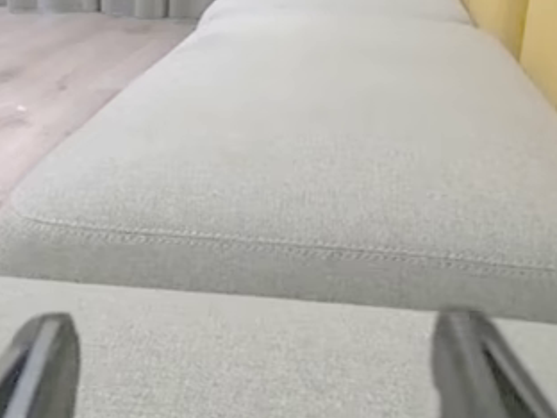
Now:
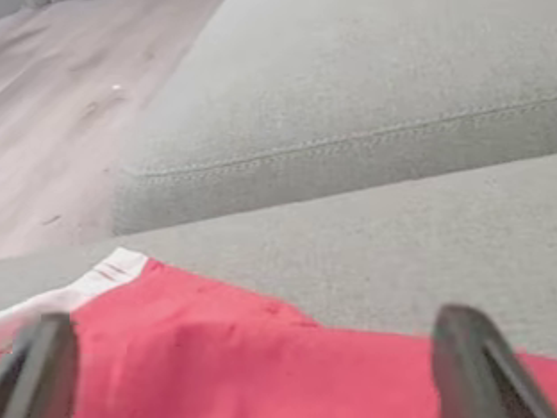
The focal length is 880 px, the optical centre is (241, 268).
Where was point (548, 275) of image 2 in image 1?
out of view
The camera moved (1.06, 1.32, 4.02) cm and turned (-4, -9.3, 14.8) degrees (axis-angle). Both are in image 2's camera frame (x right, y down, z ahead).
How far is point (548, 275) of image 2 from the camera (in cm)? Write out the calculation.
Match in image 1: out of view, so can't triangulate
Depth by eye ~ 31.0 cm
